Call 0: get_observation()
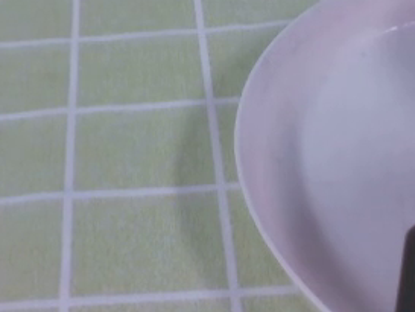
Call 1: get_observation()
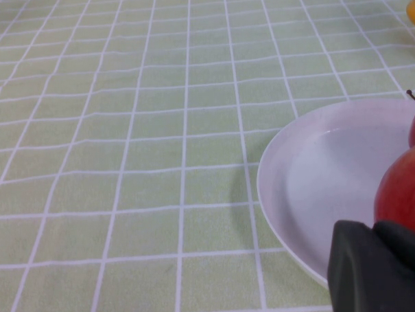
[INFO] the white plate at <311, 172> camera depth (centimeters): 30
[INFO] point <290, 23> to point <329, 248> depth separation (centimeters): 24
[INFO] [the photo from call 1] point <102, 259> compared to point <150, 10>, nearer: point <102, 259>
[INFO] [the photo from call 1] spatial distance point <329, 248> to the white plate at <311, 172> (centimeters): 7
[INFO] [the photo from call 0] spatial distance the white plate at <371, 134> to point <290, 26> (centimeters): 5
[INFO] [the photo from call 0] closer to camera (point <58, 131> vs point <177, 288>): point <177, 288>
